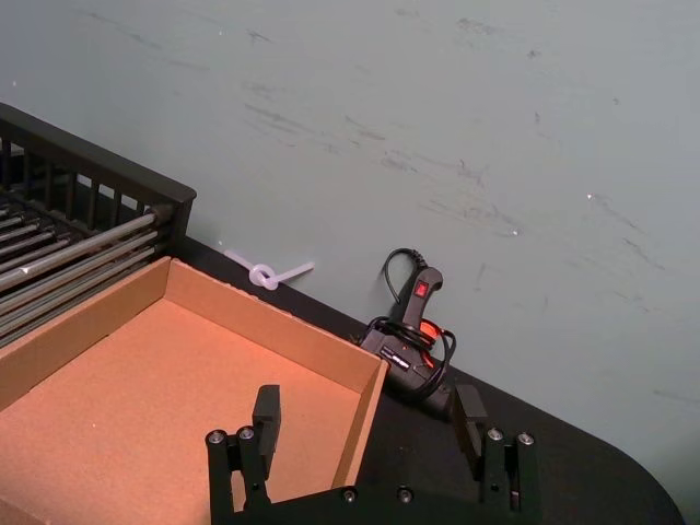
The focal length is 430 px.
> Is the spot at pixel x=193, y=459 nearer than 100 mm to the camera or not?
nope
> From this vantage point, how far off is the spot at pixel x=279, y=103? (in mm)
Looks like 398 mm.
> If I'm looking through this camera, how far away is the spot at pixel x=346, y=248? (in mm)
432 mm or so.
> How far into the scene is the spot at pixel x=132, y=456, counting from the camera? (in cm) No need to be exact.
Roughly 25 cm from the viewpoint.
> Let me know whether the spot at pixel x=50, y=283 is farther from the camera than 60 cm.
nope
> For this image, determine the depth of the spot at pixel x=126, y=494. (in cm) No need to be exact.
Around 23 cm.
